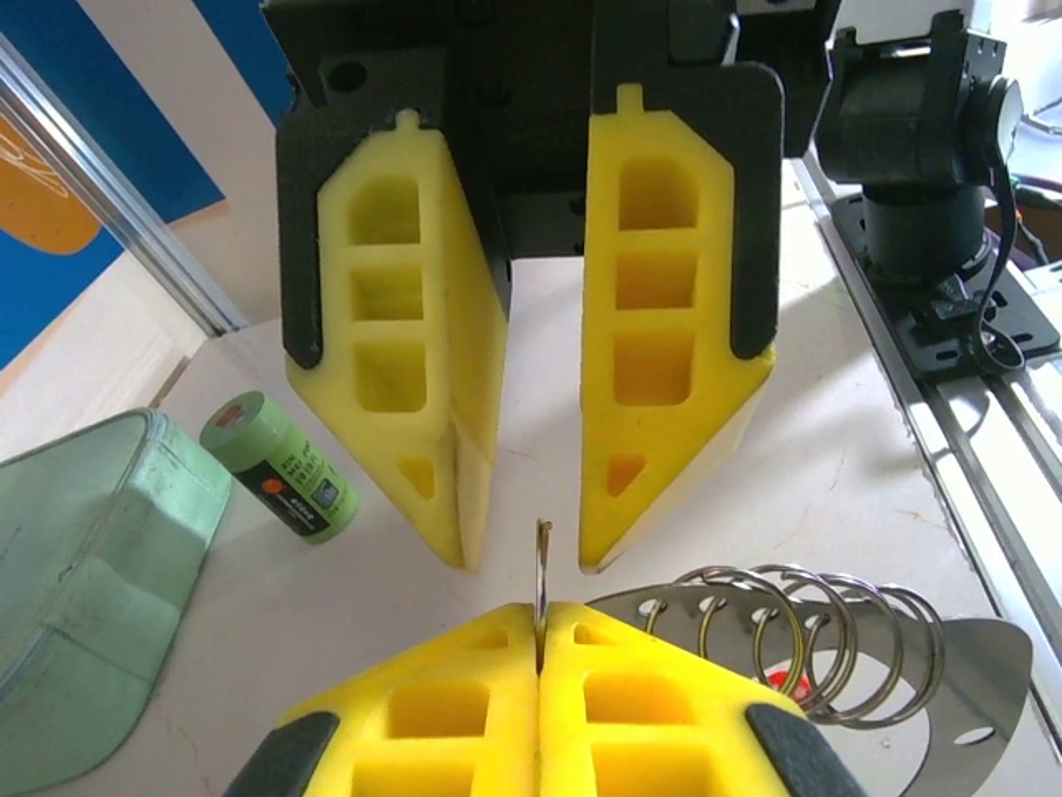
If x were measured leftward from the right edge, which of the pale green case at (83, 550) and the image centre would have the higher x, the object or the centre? the object
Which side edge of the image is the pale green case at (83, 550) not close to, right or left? right
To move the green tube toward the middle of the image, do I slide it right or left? right
